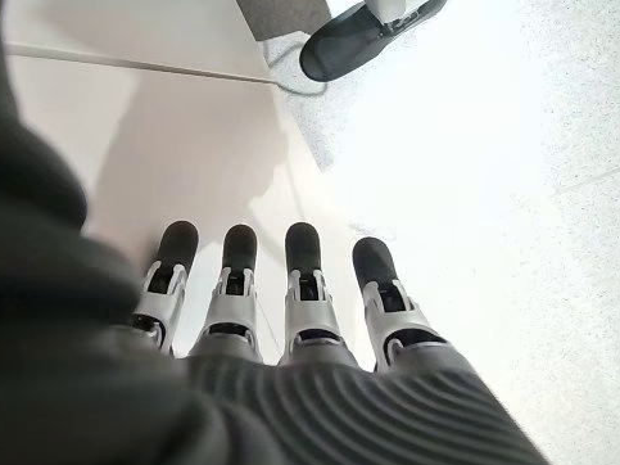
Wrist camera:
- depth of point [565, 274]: 569 millimeters
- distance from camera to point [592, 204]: 541 millimeters
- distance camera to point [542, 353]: 605 millimeters
